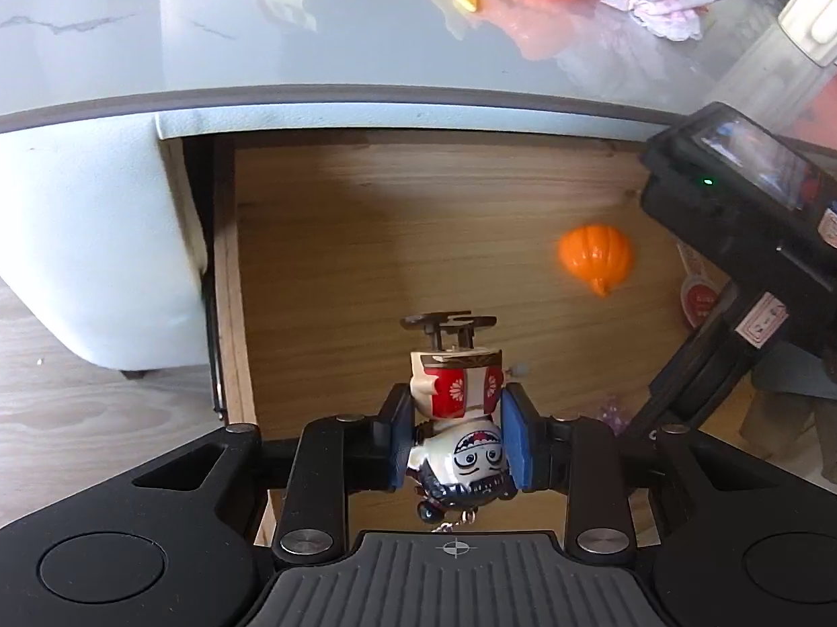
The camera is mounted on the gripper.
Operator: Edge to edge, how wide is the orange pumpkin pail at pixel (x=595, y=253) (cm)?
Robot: My estimate is 5.4 cm.
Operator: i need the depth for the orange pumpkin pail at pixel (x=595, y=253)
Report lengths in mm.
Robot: The depth is 351 mm.
